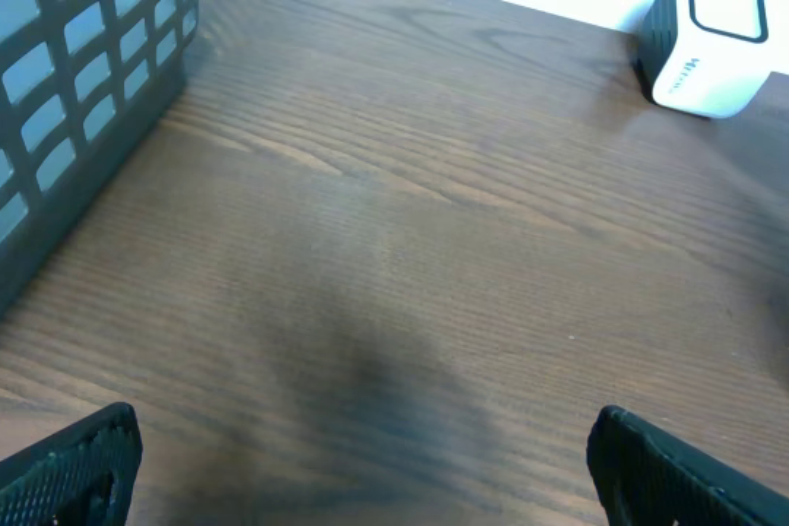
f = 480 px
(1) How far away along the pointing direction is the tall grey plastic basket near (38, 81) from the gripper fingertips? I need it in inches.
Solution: 4.4 inches
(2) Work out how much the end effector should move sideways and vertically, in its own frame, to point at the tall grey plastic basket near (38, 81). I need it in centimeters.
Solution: left by 11.7 centimeters / up by 5.7 centimeters
